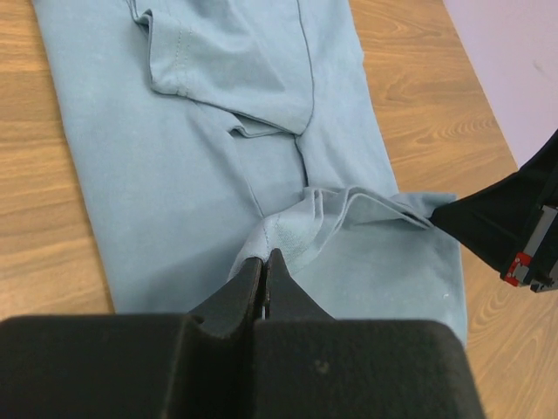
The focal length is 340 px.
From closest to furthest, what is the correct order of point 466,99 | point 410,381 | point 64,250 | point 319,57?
point 410,381, point 64,250, point 319,57, point 466,99

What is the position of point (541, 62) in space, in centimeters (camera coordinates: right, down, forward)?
(42.0, -24.4, 54.5)

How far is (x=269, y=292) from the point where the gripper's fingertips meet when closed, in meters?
0.055

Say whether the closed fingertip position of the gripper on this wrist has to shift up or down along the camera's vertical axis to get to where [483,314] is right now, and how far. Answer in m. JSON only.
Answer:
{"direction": "down", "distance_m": 0.094}

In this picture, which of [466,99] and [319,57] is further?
[466,99]

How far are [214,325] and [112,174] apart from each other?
0.149m

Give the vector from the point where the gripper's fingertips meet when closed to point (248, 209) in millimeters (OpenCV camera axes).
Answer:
(-16, -21, 86)

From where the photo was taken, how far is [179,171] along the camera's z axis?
21.2cm

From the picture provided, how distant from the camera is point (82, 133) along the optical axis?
0.605 ft

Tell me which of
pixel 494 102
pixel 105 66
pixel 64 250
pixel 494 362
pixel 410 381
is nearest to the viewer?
pixel 410 381

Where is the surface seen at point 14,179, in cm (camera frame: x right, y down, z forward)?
(-13.3, -1.7, 16.8)

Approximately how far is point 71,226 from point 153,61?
0.108 meters

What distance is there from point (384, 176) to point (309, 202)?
0.145m

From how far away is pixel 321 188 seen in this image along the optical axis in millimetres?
272

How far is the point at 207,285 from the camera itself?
0.207 metres

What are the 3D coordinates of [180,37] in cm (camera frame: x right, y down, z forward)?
(-6.3, -11.0, 21.2)

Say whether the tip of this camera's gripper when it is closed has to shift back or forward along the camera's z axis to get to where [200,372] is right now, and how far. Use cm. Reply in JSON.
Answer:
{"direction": "back", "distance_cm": 10.5}

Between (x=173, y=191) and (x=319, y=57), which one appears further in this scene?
(x=319, y=57)

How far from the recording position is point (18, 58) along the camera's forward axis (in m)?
0.185

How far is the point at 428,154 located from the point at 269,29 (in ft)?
0.788

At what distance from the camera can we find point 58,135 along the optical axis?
18.6 cm

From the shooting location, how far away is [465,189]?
438mm

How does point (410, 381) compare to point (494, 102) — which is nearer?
point (410, 381)

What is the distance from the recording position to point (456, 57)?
0.558 m

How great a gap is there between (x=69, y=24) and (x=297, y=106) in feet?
0.533

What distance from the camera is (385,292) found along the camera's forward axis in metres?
0.262

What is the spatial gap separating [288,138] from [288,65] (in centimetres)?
6.4
